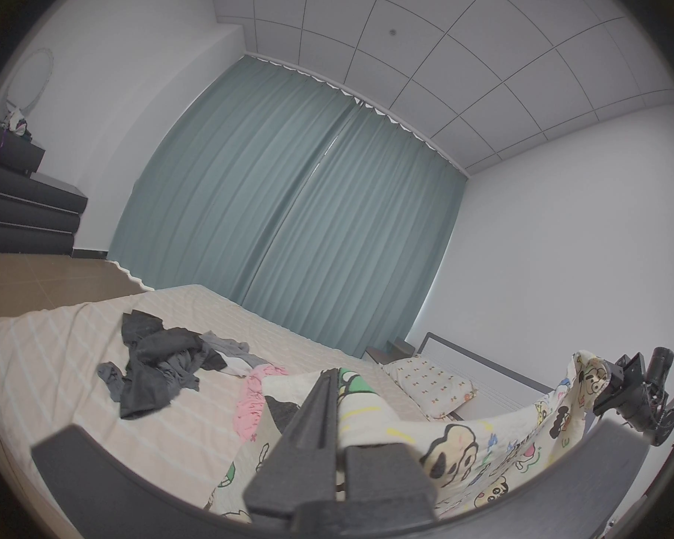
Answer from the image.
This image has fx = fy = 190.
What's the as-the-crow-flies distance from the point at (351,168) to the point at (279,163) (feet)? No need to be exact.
2 ft
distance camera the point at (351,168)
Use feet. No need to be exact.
6 ft
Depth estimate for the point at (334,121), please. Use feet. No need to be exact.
6 ft
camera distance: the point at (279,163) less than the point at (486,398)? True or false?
false
